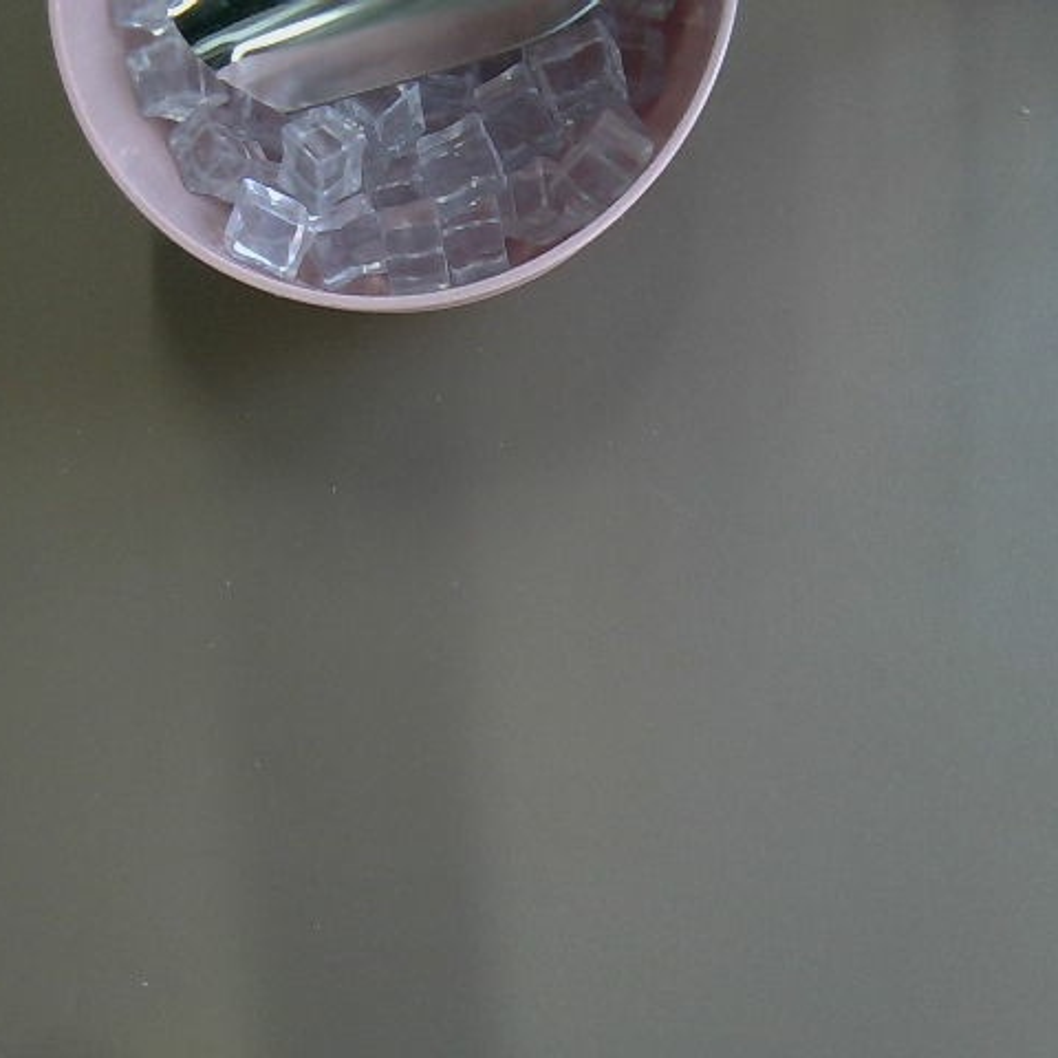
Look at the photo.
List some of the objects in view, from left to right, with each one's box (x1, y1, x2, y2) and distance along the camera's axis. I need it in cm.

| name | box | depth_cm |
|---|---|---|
| pink bowl | [48, 0, 738, 313] | 30.5 |
| clear ice cube | [126, 33, 227, 121] | 32.3 |
| clear ice cube | [168, 104, 271, 203] | 33.3 |
| clear ice cube | [225, 179, 311, 280] | 32.1 |
| clear ice cube | [280, 106, 366, 214] | 32.4 |
| clear ice cube | [311, 194, 386, 291] | 32.7 |
| clear ice cube | [335, 82, 425, 154] | 32.2 |
| clear ice cube | [364, 150, 417, 209] | 32.8 |
| clear ice cube | [379, 201, 450, 295] | 32.7 |
| clear ice cube | [414, 112, 507, 207] | 32.6 |
| clear ice cube | [414, 66, 481, 132] | 32.4 |
| clear ice cube | [443, 196, 509, 287] | 32.2 |
| clear ice cube | [476, 64, 564, 172] | 32.2 |
| clear ice cube | [503, 156, 580, 247] | 31.7 |
| clear ice cube | [527, 18, 628, 126] | 31.5 |
| clear ice cube | [553, 108, 655, 223] | 30.5 |
| clear ice cube | [615, 15, 668, 110] | 32.0 |

